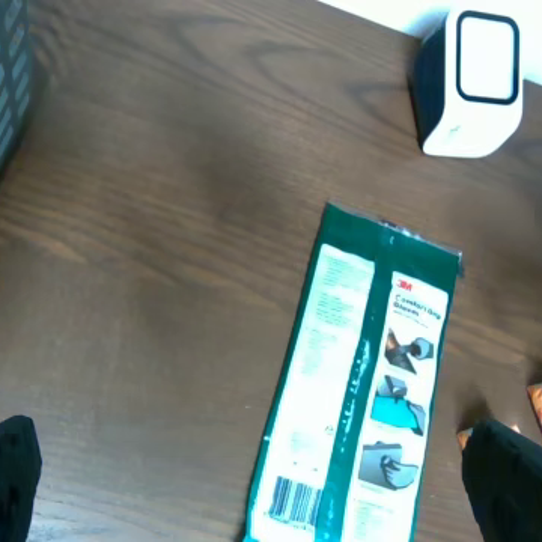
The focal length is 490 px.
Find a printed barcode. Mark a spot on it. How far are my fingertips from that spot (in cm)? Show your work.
Where the fingertips would meet: at (245, 445), depth ≈ 9.5 cm
Printed barcode: at (294, 509), depth ≈ 36.2 cm
Ahead = object depth − fingertip depth = 36.2 − 9.5 = 26.7 cm
Right of the fingertips ≈ 3.4 cm
Down from the fingertips ≈ 14.2 cm
Total distance = √(ahead² + right² + down²) = √(26.7² + 3.4² + 14.2²) = 30.4 cm
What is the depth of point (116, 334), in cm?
37.9
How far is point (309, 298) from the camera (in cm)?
41.7
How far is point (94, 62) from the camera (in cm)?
44.3
